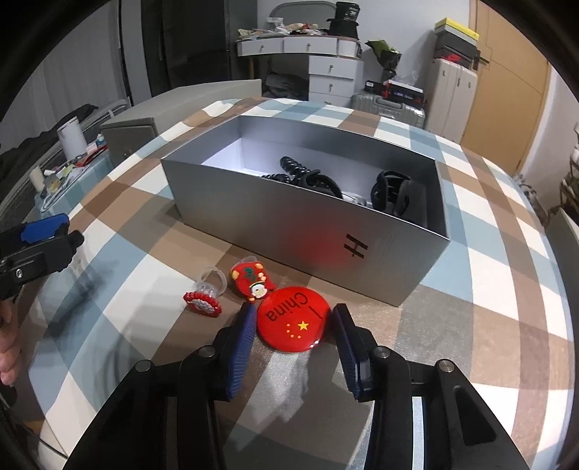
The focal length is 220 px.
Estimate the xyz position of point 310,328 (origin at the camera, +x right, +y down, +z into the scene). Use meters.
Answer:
(0.008, 0.041, 0.114)

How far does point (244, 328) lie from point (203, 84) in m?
0.777

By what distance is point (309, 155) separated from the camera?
186 mm

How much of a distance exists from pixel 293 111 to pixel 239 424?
0.475 meters

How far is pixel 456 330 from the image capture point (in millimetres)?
117

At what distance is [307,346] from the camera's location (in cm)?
10.9

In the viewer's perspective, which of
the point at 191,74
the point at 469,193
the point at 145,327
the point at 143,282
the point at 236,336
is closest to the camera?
the point at 236,336

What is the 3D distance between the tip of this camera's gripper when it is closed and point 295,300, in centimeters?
0.9

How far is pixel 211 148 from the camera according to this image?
0.169m

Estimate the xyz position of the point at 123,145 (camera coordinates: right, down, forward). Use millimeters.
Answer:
(-457, -281, 411)

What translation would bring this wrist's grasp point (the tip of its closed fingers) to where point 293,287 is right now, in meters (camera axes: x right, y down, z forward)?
(-0.003, -0.015, 0.004)

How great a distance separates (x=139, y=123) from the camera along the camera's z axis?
1.060 feet

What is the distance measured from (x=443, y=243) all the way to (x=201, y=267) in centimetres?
14.8

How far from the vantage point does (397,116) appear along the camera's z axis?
1.053 m

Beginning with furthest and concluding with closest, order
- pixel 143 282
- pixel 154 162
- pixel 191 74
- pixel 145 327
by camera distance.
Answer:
pixel 191 74 > pixel 154 162 > pixel 143 282 > pixel 145 327

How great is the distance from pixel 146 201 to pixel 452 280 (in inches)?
11.83

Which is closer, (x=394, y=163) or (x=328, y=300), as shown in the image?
(x=328, y=300)

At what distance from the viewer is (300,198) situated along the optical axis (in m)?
0.103

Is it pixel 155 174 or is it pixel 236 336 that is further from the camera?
pixel 155 174

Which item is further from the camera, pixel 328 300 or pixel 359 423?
pixel 328 300

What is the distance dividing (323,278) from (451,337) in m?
0.099

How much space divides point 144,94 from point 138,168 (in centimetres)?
286.6

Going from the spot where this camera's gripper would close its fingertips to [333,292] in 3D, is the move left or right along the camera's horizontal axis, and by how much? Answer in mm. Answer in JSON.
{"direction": "right", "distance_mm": 22}

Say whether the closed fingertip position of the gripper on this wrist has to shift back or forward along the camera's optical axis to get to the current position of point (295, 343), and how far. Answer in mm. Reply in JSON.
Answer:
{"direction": "back", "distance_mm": 19}

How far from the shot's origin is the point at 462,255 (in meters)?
0.159

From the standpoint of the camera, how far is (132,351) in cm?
10.4

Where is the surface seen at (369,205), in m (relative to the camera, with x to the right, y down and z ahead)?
(0.065, -0.041, 0.189)
